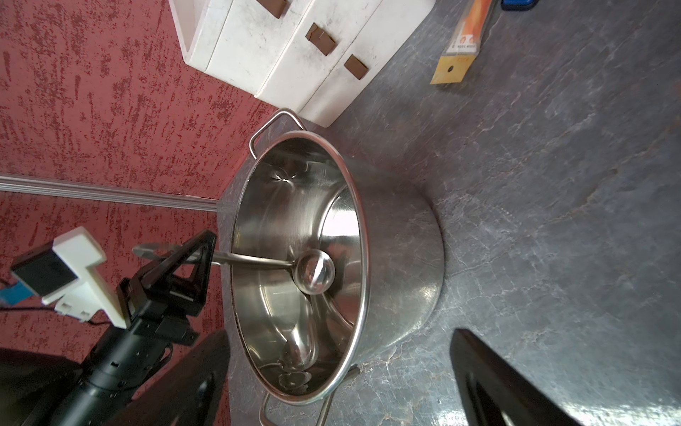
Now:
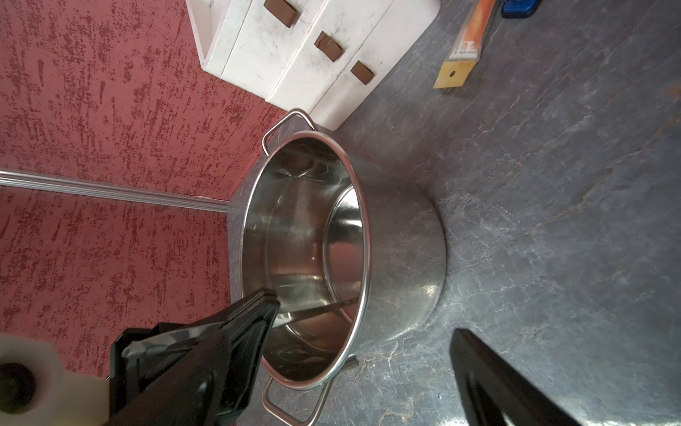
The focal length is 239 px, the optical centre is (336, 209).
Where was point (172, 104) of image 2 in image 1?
[155, 100]
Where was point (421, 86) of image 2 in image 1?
[417, 81]
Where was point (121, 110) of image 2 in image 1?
[99, 106]
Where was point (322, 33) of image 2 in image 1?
[314, 25]
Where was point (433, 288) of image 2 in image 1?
[431, 291]
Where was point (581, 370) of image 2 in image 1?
[585, 376]
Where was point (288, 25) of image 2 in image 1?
[278, 15]
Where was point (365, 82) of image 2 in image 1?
[359, 77]
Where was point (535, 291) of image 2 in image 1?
[537, 295]
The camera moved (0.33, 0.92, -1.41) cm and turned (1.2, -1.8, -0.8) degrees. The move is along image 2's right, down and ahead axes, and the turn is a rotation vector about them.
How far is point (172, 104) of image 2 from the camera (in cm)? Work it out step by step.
In image 1: (155, 100)
Lens distortion: small, but non-square pixels can throw off triangulation
Depth ≈ 59.9 cm
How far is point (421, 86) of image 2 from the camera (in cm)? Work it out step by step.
In image 1: (417, 81)
Lens distortion: small, but non-square pixels can throw off triangulation
Depth ≈ 36.4 cm
